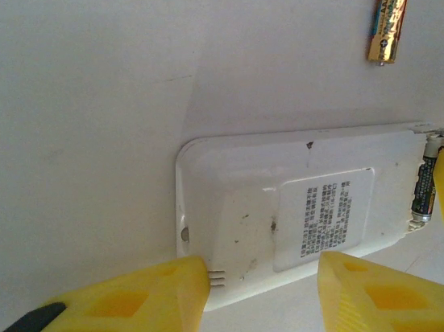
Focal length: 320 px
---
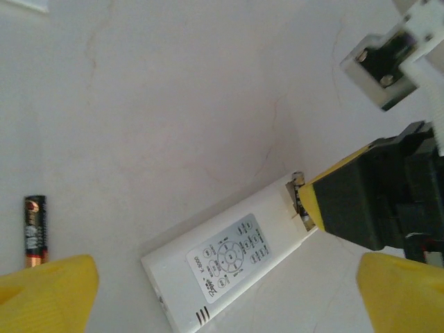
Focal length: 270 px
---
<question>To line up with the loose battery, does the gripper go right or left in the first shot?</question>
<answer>Right</answer>
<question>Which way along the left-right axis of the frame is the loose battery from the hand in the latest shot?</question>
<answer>Left</answer>
